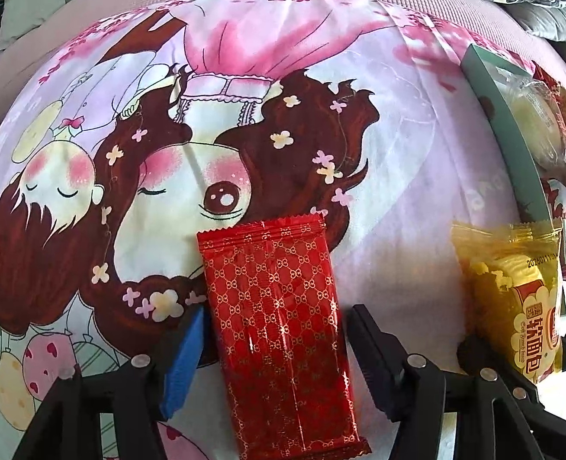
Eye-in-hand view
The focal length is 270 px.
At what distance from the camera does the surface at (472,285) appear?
10.9 cm.
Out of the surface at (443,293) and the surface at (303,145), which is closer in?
The surface at (443,293).
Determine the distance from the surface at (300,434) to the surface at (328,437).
1.3 cm.
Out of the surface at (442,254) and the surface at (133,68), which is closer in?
The surface at (442,254).
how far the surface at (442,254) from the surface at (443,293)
2.1 cm.
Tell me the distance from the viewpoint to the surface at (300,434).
9.0 cm.
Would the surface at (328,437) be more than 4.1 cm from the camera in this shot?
Yep.
